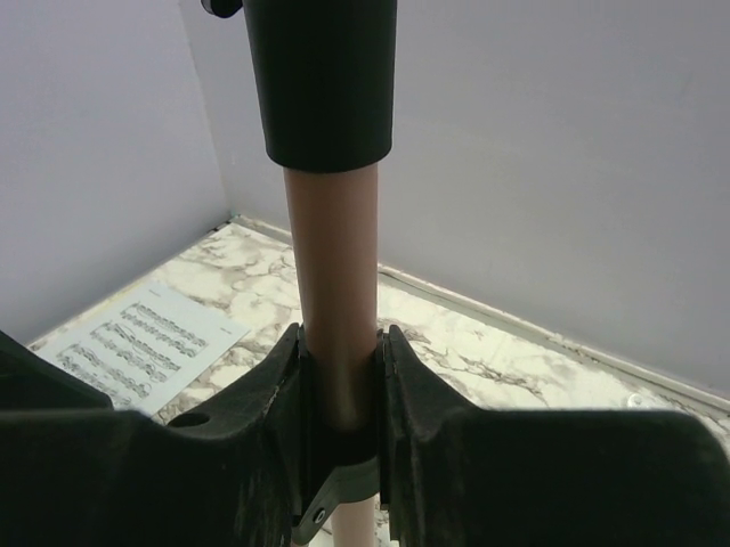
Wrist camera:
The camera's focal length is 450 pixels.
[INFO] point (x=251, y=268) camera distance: 27.7in.
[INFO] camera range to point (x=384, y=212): 25.6in.
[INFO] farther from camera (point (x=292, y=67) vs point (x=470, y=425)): Point (x=292, y=67).
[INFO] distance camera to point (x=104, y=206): 25.8in.
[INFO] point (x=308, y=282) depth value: 3.8in.
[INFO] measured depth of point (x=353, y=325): 4.1in.
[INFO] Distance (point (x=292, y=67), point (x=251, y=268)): 25.8in.
